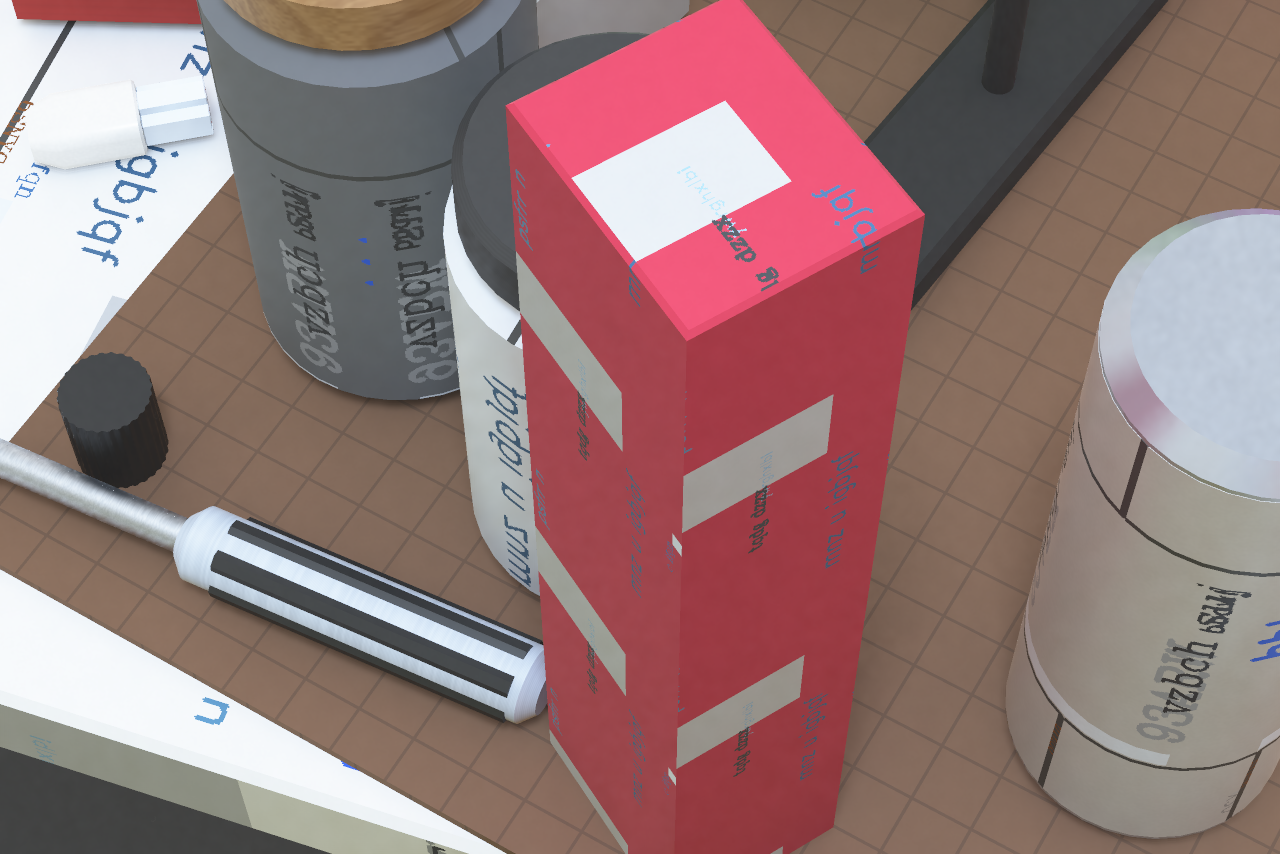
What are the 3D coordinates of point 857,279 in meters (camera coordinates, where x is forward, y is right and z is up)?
(0.344, 0.028, 0.019)

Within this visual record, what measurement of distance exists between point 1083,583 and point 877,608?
0.092m

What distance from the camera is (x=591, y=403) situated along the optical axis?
0.381m

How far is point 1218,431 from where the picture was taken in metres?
0.396

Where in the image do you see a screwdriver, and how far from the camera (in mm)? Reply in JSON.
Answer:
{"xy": [317, 593], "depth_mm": 516}

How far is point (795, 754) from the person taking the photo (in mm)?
465

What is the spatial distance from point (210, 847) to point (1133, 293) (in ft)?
3.256

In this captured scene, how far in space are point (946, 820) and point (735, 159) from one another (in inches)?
7.95

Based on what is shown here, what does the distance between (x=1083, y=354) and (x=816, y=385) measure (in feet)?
0.705

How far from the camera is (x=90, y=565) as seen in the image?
0.537 meters

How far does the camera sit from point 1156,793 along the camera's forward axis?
485 mm

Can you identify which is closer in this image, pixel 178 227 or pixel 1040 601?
pixel 1040 601

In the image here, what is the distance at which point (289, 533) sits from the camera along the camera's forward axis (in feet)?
1.734

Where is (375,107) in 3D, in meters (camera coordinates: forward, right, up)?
(0.469, -0.046, 0.056)

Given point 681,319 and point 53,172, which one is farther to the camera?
point 53,172

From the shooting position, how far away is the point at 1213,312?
40.7 centimetres

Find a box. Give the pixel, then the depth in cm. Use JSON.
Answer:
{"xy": [705, 425], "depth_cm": 35.1}

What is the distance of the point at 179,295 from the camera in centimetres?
57.1
